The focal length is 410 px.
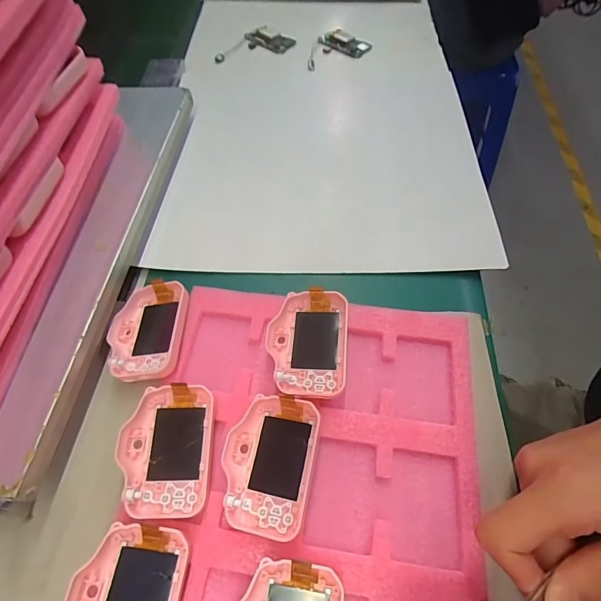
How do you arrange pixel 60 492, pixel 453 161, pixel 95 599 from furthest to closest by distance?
pixel 453 161, pixel 60 492, pixel 95 599

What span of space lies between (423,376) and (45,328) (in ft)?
0.974

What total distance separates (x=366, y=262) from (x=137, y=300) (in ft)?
2.829

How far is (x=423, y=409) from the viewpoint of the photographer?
0.302 m

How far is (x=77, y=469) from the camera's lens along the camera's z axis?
28.7 cm

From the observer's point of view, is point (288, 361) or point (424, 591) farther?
point (288, 361)

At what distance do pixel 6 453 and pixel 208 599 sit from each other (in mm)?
152

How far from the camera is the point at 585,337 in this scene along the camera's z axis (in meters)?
1.115

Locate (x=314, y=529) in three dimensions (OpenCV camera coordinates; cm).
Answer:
(0.9, 14.8, 26.4)

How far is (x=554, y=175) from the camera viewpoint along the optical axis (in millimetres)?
1387

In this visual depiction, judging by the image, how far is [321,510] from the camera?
268 mm

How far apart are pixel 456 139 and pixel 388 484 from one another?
2.682 ft

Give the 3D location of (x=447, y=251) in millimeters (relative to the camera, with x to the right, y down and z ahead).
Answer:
(424, -140, 1179)

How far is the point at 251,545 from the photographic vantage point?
0.827 ft

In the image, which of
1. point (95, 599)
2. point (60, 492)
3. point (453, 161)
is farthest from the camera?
point (453, 161)

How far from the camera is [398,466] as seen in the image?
0.919ft

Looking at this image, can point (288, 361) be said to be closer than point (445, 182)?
Yes

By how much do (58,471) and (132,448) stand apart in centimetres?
5.5

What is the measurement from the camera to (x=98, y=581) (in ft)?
0.789

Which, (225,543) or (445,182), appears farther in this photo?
(445,182)

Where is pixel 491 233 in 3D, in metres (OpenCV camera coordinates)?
(0.541, -0.191, 1.156)

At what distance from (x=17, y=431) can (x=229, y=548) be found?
0.154 metres

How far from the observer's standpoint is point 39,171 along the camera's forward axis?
0.302 m
